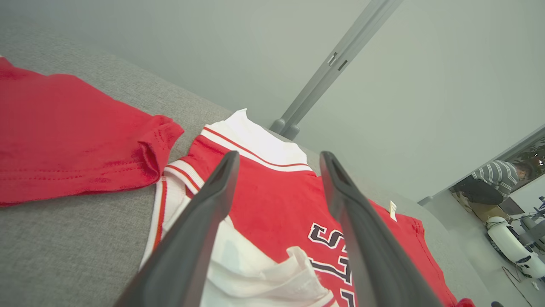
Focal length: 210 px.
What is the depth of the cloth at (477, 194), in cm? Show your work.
True size ~ 24.8 cm
Endpoints: (472, 202), (486, 182)
Size in the image = sqrt((486 - 472)**2 + (202 - 182)**2) = 24 px
Depth = focal length * true size / size in the image = 210 * 24.8 / 24 = 217.0 cm
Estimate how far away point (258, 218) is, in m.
0.190
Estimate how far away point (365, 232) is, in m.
0.068
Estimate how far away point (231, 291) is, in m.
0.136
